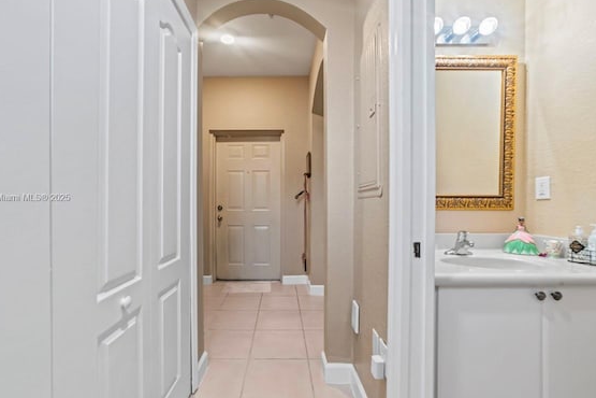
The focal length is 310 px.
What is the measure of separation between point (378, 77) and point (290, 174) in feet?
9.69

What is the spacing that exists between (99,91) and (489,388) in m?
1.67

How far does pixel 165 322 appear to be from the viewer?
1393 mm

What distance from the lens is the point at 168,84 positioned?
56.5 inches

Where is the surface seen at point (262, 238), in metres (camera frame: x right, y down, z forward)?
(-0.53, 0.58, 4.52)

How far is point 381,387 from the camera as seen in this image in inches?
54.1

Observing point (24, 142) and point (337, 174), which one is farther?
point (337, 174)

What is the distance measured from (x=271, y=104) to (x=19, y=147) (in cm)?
390

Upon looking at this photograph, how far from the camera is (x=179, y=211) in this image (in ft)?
5.29

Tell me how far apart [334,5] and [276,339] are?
2.50 m

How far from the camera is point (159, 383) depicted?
1301 millimetres

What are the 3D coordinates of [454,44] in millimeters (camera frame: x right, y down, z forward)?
(903, -893, 1833)

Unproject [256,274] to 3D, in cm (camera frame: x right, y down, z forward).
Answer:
(-63, 112, 451)

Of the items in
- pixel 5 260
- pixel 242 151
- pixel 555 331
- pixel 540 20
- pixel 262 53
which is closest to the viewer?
pixel 5 260

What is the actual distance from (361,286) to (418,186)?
842mm

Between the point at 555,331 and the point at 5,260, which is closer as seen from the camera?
the point at 5,260

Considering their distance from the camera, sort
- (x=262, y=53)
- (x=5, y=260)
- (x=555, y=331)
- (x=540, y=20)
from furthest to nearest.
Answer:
(x=262, y=53) > (x=540, y=20) > (x=555, y=331) > (x=5, y=260)

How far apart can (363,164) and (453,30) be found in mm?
940

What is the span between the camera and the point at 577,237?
1.48m

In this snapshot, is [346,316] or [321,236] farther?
[321,236]

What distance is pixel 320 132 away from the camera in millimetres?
3946

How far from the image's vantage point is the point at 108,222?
91 cm

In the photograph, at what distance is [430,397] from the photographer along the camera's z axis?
1104mm
